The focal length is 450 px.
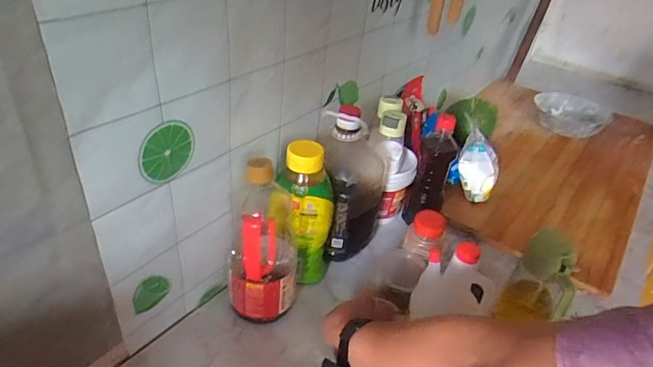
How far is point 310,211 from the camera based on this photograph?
0.68 meters

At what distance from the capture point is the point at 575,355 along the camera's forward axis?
0.24m

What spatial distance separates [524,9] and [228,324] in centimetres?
153.7

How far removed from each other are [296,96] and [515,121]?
97.0 cm

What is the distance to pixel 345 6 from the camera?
757 mm

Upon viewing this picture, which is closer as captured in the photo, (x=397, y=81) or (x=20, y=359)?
(x=20, y=359)

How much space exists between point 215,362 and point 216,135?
33.2 cm

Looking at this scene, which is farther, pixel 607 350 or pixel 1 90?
pixel 1 90

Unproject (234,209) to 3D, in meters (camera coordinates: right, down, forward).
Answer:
(-0.136, 0.039, 0.664)

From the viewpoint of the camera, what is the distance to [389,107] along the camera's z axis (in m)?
0.87

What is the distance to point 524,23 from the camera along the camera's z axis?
5.634ft

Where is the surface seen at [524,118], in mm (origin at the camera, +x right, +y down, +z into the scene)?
(632, -209, 1469)

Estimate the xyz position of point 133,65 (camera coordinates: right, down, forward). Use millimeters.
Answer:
(-191, -117, 447)

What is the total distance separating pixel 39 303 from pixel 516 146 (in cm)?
120.8

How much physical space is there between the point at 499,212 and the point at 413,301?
509 millimetres

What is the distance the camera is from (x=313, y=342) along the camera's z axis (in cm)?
66.8

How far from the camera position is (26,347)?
472 mm

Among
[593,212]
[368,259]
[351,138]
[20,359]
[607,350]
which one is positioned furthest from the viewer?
[593,212]

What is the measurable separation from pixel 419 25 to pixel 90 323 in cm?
85.3

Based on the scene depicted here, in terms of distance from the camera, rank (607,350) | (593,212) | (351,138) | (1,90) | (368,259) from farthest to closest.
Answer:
(593,212) > (368,259) > (351,138) > (1,90) > (607,350)

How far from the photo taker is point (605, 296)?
0.80 metres

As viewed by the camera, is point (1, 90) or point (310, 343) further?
point (310, 343)

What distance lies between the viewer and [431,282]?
57.5cm
